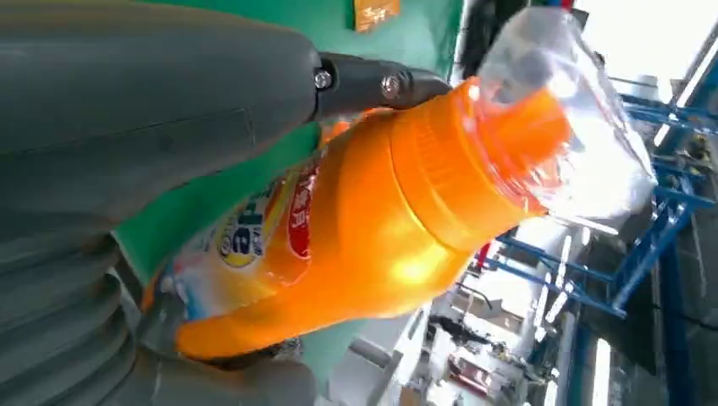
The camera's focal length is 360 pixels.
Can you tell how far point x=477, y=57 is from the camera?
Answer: ~88.9 centimeters
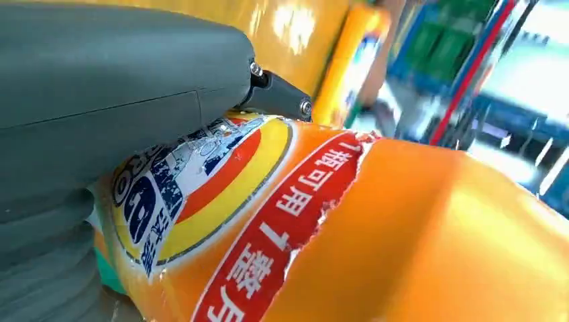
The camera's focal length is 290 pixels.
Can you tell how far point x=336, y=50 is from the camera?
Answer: ~57.6 centimeters
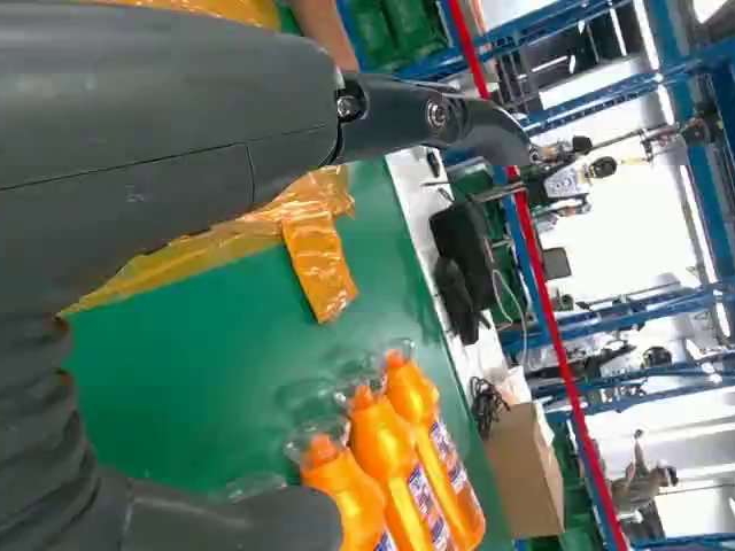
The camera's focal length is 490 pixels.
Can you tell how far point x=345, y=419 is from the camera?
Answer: ~55.1 centimeters
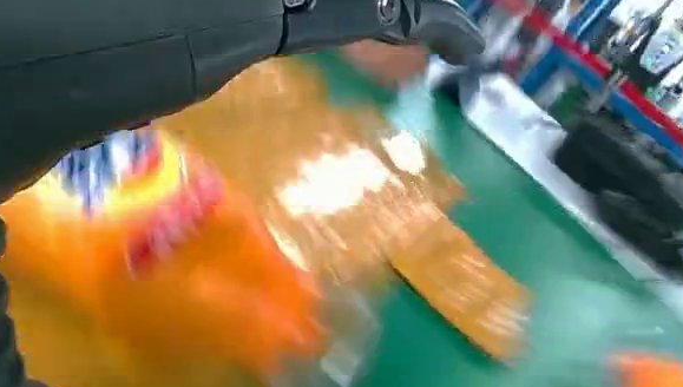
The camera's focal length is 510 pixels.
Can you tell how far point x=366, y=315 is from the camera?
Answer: ~33.8 centimeters
